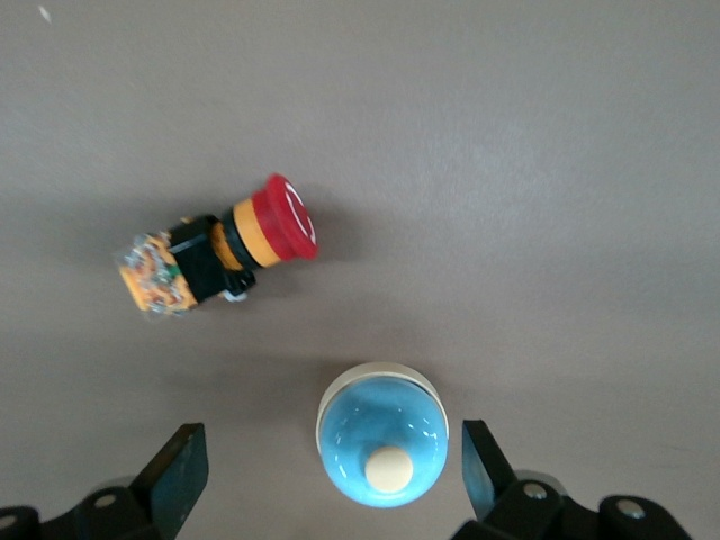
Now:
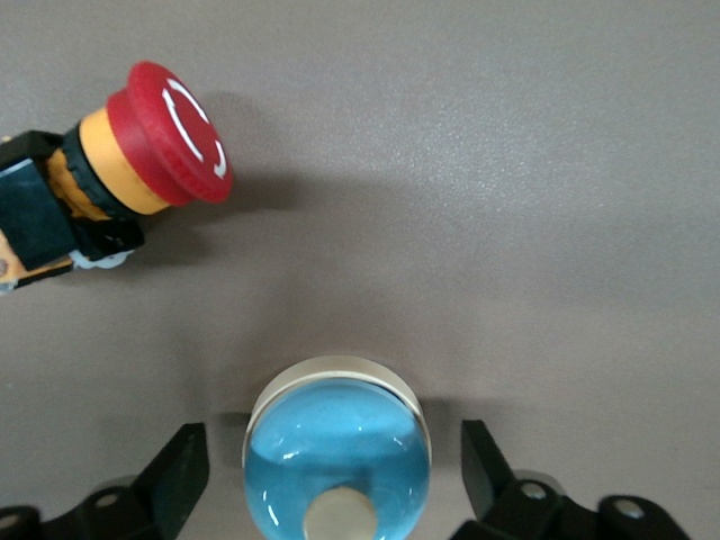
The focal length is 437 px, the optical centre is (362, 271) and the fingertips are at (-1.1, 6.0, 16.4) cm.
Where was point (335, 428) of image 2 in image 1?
[383, 409]
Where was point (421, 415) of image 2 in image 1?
[441, 405]
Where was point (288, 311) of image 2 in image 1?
[349, 329]
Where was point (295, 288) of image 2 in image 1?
[354, 313]
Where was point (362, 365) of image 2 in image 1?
[401, 367]
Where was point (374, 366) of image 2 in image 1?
[409, 368]
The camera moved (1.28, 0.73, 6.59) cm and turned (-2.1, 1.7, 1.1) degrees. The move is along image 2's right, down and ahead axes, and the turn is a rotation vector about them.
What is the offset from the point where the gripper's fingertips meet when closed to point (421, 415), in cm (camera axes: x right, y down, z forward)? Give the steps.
Same point in image 1: (441, 405)
Lens distortion: small
Without the rotation = (441, 405) rotated by (2.1, -1.7, -1.1) degrees = (429, 386)
Parallax in y = 386 - 415 = -29 px
Pixels from centre = 386 - 271 = 115 px
Depth = (focal length * move down - pixels from centre * move ahead) / parallax = (437 * 0.73 - 115 * 6.59) / (-29) = (319.01 - 757.85) / (-29) = -438.84 / (-29) = 15.1 cm
Right of the camera = (x - centre x) * depth / focal length = (421 - 362) * 15.1 / 437 = 2.0 cm
Down from the camera = (y - centre y) * depth / focal length = (415 - 271) * 15.1 / 437 = 5.0 cm
From the fingertips = (right, down, depth) - fingertips = (2.0, 5.0, 15.1) - (-1.1, 6.0, 16.4) = (3.1, -1.0, -1.3) cm
Is that point where the fingertips would close? maybe
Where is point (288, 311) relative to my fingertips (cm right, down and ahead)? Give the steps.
Same point in image 1: (349, 329)
Lens distortion: small
Without the rotation = (349, 329) rotated by (2.1, -1.7, -1.1) degrees = (337, 313)
Parallax in x = 337 - 288 = 49 px
Pixels from centre = 337 - 362 = -25 px
Depth = (focal length * move right - pixels from centre * move ahead) / parallax = (437 * 1.28 - (-25) * 6.59) / 49 = (559.36 - (-164.75)) / 49 = 724.11 / 49 = 14.8 cm
Right of the camera = (x - centre x) * depth / focal length = (288 - 362) * 14.8 / 437 = -2.5 cm
Down from the camera = (y - centre y) * depth / focal length = (311 - 271) * 14.8 / 437 = 1.4 cm
From the fingertips = (right, down, depth) - fingertips = (-2.5, 1.4, 14.8) - (-1.1, 6.0, 16.4) = (-1.4, -4.6, -1.6) cm
Is that point where the fingertips would close? no
